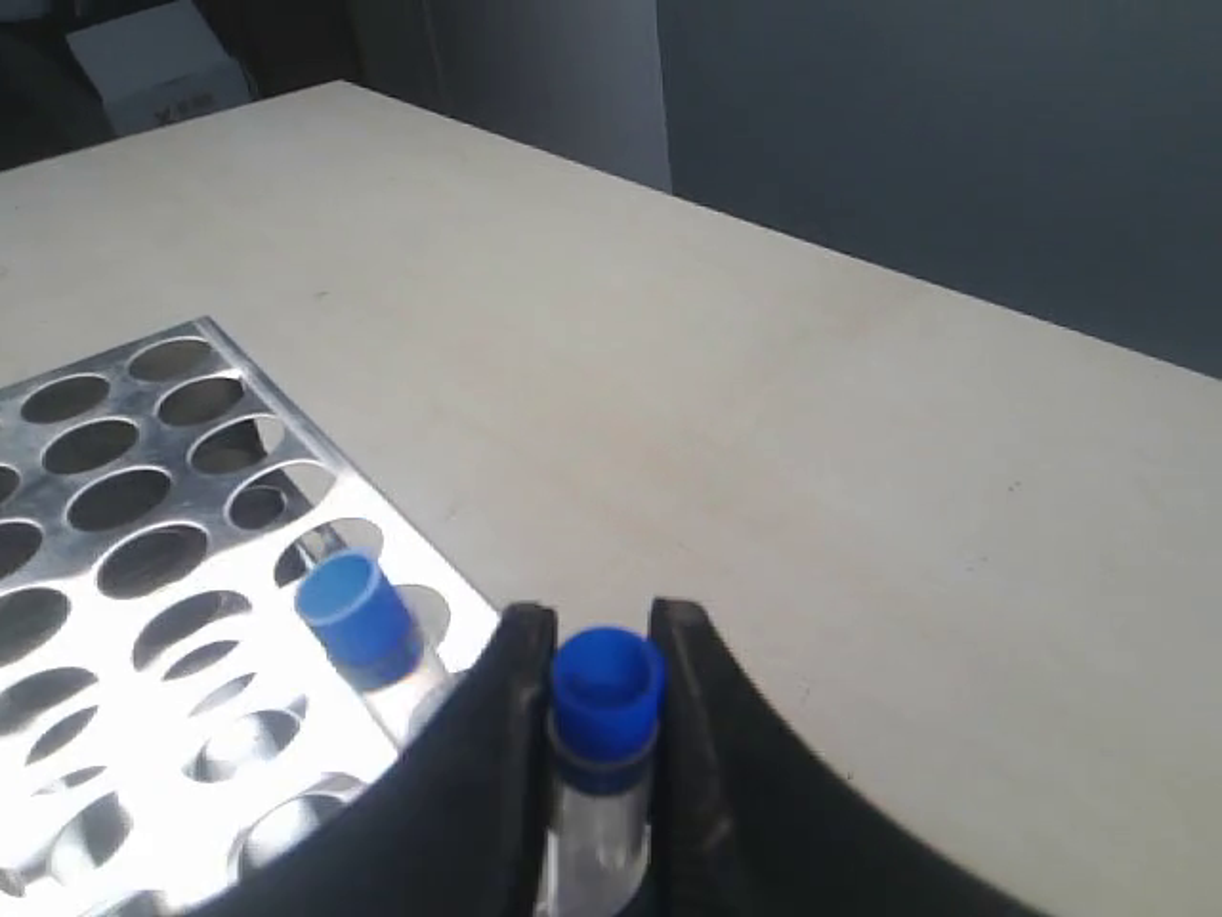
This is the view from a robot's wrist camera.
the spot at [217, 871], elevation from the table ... 3 in.
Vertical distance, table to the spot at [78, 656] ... 3 in.
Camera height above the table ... 8 in.
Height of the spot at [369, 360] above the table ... 0 in.
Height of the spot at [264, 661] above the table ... 3 in.
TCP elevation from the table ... 4 in.
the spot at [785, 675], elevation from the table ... 0 in.
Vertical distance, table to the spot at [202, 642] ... 3 in.
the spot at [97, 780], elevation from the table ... 3 in.
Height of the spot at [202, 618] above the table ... 3 in.
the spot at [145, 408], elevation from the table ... 3 in.
